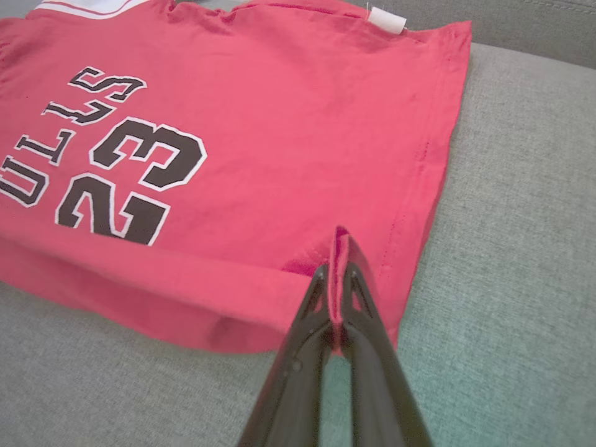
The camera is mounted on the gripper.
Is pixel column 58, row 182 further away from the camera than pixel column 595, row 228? Yep
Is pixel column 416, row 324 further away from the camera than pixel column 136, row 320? Nope
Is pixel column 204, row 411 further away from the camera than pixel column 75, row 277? Nope
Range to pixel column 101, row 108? 238 millimeters
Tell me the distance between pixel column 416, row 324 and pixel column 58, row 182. 234 millimeters
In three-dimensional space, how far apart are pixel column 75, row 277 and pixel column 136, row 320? 43 millimeters
